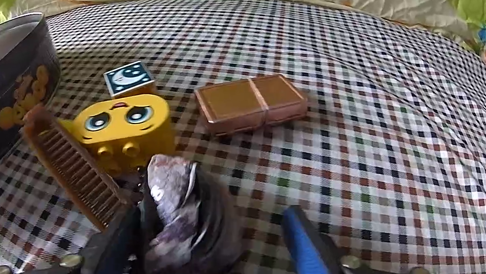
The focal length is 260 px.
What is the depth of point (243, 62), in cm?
24.4
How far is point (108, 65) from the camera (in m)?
0.257
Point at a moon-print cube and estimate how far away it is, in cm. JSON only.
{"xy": [132, 79], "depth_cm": 17.8}
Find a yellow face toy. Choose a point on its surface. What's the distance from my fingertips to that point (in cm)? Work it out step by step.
Where the fingertips would meet: at (211, 212), depth ≈ 12.9 cm
Yellow face toy: at (123, 133), depth ≈ 14.0 cm
Ahead = object depth - fingertip depth = 14.0 - 12.9 = 1.1 cm
Right of the fingertips ≈ -5.0 cm
Down from the fingertips ≈ -4.1 cm
Straight-line distance = sqrt(ahead^2 + right^2 + down^2) = sqrt(1.1^2 + (-5.0)^2 + (-4.1)^2) = 6.6 cm
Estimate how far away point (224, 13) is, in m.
0.339
